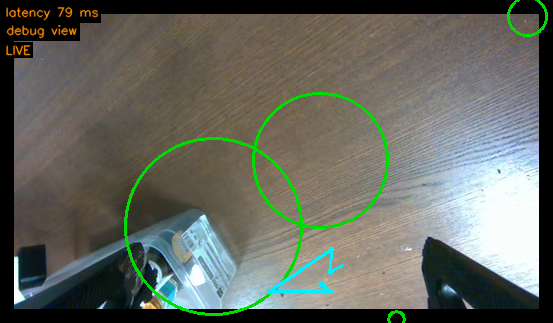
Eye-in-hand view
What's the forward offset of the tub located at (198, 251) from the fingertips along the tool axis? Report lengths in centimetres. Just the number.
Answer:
16.2
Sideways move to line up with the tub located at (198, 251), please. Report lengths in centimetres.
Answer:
8.8 left
